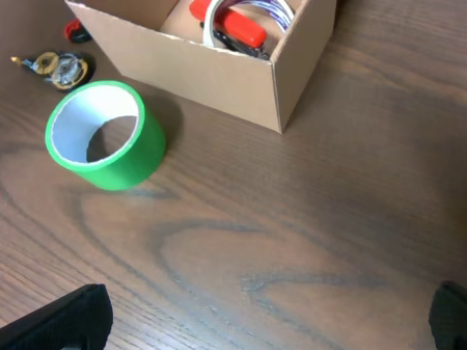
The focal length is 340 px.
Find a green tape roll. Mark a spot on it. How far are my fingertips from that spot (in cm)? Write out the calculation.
Where the fingertips would meet: at (268, 309), depth ≈ 9.5 cm
Green tape roll: at (104, 100), depth ≈ 31.6 cm
Ahead = object depth − fingertip depth = 31.6 − 9.5 = 22.1 cm
Right of the fingertips ≈ -15.5 cm
Down from the fingertips ≈ -11.5 cm
Total distance = √(ahead² + right² + down²) = √(22.1² + (-15.5)² + (-11.5)²) = 29.3 cm
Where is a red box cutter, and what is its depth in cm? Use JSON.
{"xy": [241, 27], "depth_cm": 31.8}
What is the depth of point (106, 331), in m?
0.10
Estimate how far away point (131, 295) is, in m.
0.28
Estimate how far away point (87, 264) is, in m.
0.29
